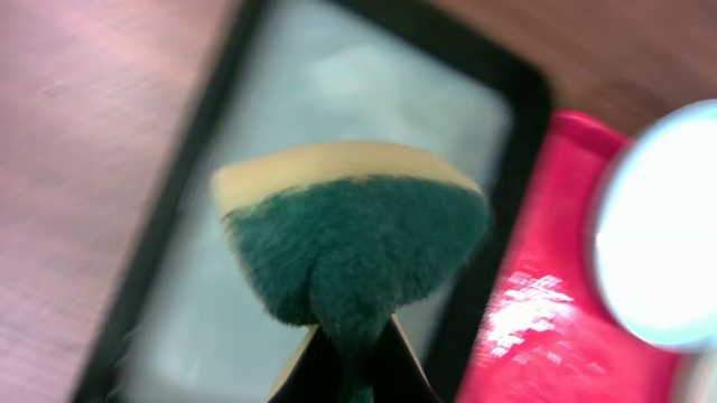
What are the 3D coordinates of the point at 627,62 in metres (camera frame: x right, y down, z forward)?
(0.207, -0.109, 0.278)

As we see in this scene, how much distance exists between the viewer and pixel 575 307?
0.27 metres

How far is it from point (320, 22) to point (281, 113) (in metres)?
0.06

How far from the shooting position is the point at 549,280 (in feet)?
0.87

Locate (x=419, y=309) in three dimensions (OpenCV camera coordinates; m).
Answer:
(0.039, 0.069, 0.235)

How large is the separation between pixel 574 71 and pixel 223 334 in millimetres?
298

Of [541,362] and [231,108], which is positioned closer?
[231,108]

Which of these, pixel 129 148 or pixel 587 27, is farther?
pixel 587 27

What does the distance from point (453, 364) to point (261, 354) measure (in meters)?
0.11

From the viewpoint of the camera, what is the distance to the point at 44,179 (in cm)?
18.3

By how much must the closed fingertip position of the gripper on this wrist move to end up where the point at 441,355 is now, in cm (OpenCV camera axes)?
(5.2, 6.1, 12.9)

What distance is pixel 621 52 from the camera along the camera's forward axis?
276mm

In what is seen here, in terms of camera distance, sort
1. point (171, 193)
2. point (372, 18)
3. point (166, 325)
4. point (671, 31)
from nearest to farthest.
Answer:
point (171, 193) < point (166, 325) < point (372, 18) < point (671, 31)

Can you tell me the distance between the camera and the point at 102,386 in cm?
18.0

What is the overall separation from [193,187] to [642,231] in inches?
12.66

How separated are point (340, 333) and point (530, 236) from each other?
225 mm

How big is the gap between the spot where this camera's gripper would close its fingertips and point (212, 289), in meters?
0.14

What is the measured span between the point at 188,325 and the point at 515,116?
241 mm

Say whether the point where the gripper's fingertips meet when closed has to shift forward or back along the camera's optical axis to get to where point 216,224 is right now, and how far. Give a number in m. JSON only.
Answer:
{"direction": "forward", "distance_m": 0.108}

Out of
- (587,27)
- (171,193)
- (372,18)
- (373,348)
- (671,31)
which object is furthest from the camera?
(671,31)

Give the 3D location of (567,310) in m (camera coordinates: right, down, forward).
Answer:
(0.156, 0.081, 0.271)

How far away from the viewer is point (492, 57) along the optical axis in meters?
0.23

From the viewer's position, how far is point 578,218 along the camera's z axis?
269 millimetres

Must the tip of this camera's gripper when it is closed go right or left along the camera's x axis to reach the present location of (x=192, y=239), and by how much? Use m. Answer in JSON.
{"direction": "left", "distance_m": 0.091}

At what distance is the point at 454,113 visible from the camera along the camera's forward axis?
23.7cm

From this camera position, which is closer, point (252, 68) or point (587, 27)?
point (252, 68)

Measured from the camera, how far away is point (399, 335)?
0.08 meters
